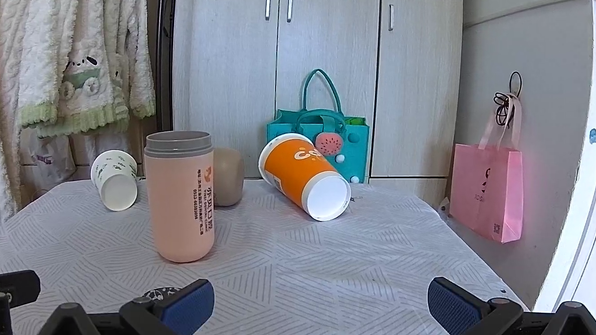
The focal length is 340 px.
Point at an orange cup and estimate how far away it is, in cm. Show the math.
Pixel: (289, 162)
Opposite edges: (289, 198), (322, 156)
Size in the image = sqrt((322 - 289)^2 + (198 - 156)^2) = 53 px
Real size ≈ 6.8 cm
Depth = focal length * real size / size in the image = 340 * 6.8 / 53 = 43.6 cm
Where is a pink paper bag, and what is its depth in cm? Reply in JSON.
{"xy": [486, 198], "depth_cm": 91.6}
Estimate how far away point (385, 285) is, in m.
0.282
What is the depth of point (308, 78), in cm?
102.1
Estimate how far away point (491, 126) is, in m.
0.931
